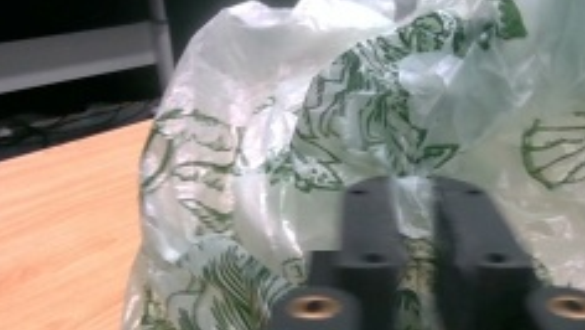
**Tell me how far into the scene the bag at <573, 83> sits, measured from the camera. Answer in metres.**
0.119 m

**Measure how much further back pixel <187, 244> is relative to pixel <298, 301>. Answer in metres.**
0.060 m

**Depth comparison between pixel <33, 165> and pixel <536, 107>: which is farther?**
Pixel <33, 165>

